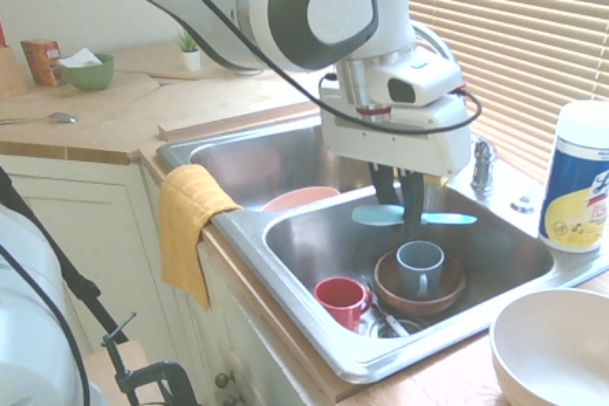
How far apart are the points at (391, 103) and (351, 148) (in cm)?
11.8
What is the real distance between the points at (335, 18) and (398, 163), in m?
0.19
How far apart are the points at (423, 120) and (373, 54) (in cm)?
7.8
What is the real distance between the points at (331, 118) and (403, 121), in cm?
12.8
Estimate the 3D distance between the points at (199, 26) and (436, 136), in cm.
24.4
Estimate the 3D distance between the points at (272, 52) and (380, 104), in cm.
12.6
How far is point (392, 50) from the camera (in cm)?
52.3
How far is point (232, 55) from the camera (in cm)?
50.1
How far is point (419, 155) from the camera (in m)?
0.57
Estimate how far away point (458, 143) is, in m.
0.55
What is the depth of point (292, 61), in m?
0.45
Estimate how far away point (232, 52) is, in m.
0.50
